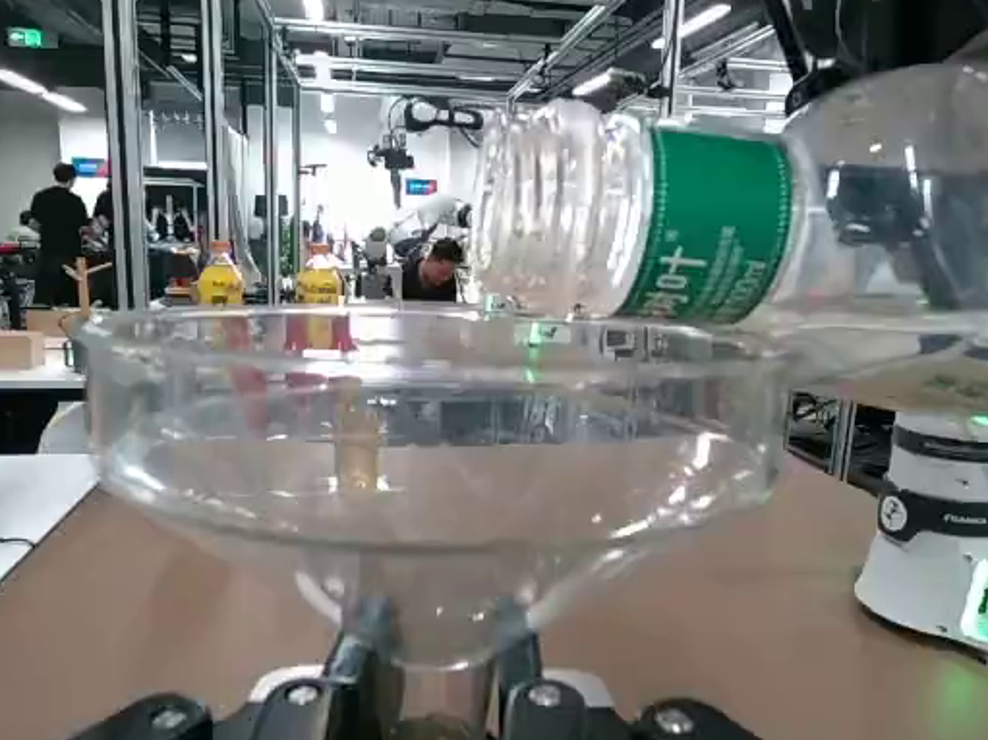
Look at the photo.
Seen from the wrist camera, the funnel at (252, 460) is offset from the fingertips by 2.2 centimeters left.
The distance between the lens and the funnel at (252, 460) is 10.0 centimeters.
